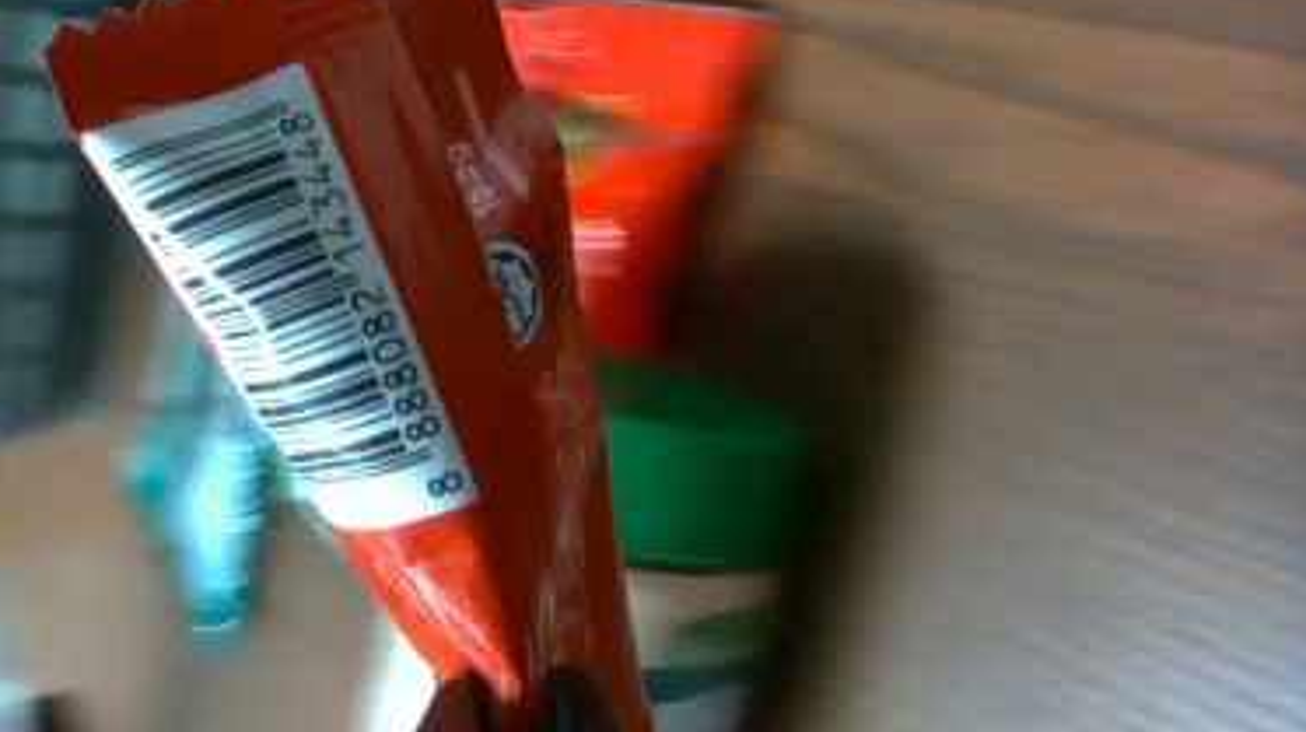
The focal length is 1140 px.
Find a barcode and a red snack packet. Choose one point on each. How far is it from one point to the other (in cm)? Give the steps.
Barcode: at (225, 166), depth ≈ 7.6 cm
Red snack packet: at (327, 152), depth ≈ 7.7 cm
Gap across the image ≈ 0.7 cm
Depth gap = 7.7 - 7.6 = 0.1 cm
Distance = √(gap across the image² + depth gap²) = √(0.7² + 0.1²) = 0.7 cm
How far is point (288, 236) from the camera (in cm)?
7.8
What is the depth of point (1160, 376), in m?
0.16
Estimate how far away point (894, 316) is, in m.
0.20
